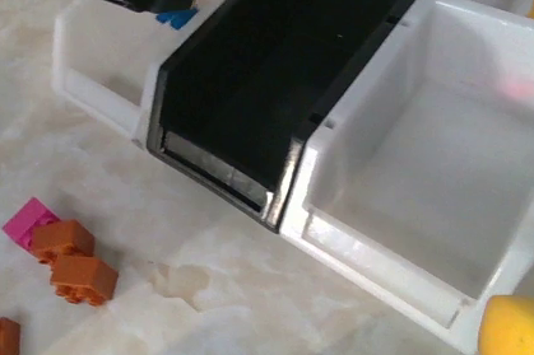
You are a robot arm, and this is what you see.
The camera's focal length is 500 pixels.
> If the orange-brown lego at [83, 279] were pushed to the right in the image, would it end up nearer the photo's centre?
yes
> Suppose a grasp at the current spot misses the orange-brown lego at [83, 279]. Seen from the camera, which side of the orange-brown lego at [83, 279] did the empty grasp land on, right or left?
right
